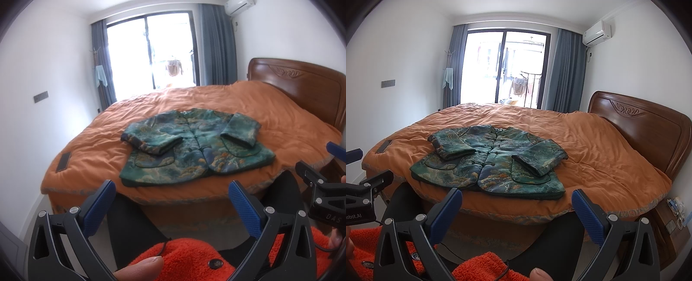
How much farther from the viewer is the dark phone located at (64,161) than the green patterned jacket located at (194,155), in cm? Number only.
10
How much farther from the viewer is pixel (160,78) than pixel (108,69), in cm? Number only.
56
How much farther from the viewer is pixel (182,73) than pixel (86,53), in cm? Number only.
112
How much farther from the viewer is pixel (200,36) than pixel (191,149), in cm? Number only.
164
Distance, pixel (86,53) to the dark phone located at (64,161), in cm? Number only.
266
